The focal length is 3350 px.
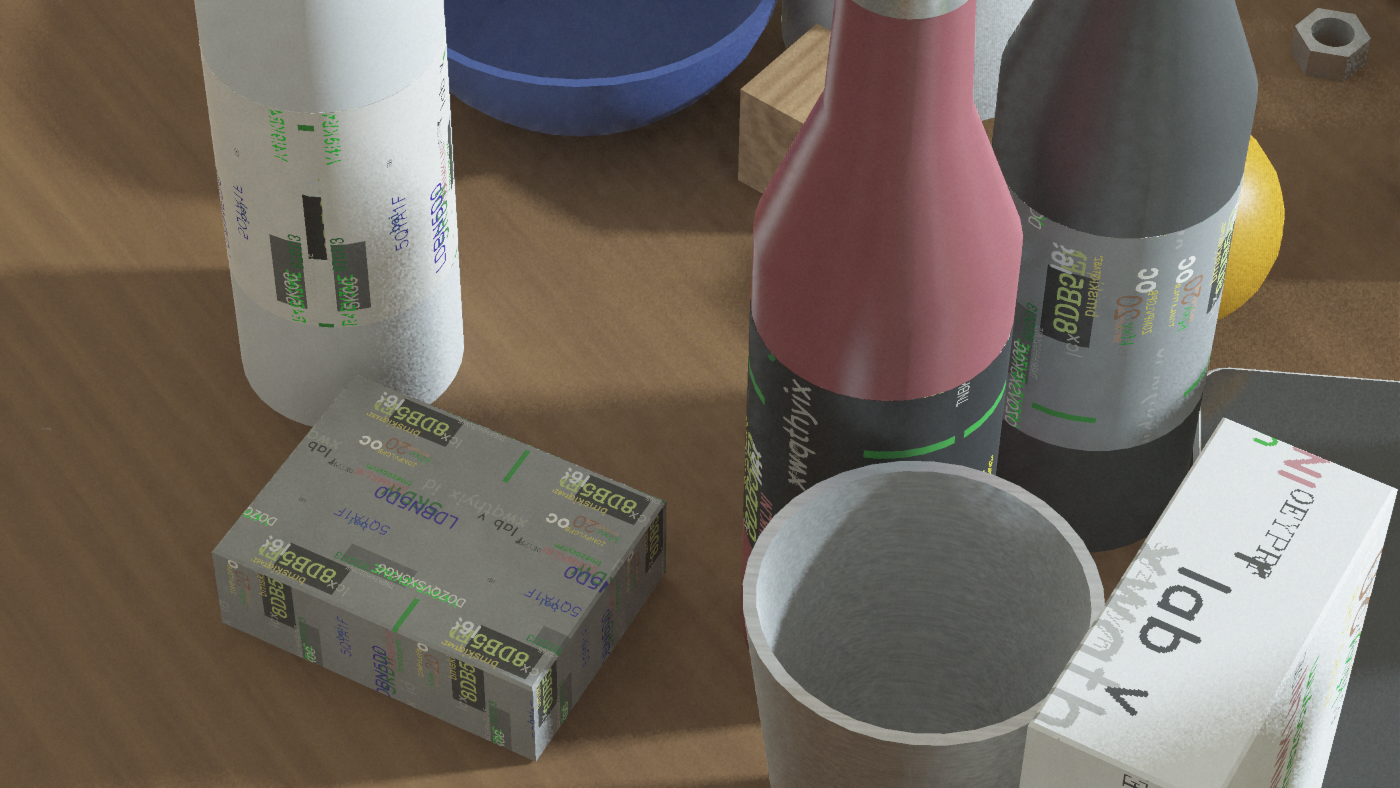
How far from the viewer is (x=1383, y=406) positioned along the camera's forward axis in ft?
2.908

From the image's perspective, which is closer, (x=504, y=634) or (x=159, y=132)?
(x=504, y=634)

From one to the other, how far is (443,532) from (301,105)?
0.111 metres

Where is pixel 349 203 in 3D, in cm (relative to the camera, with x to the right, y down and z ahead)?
(-8.6, -4.7, 82.5)

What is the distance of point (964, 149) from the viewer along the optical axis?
71.2cm

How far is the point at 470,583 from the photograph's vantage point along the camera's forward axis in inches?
32.10

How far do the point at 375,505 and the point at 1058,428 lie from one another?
17.0cm

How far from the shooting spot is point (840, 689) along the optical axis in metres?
0.788

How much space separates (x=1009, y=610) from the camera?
76.4 centimetres

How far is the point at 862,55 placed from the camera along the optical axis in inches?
27.17

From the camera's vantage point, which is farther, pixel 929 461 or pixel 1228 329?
pixel 1228 329

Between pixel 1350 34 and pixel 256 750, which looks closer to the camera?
pixel 256 750

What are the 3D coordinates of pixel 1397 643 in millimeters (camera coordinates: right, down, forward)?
(173, 62, 833)

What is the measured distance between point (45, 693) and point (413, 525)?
0.100 m

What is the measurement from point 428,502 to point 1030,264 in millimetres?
161

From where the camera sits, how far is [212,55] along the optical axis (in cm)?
80.6

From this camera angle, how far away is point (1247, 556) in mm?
649

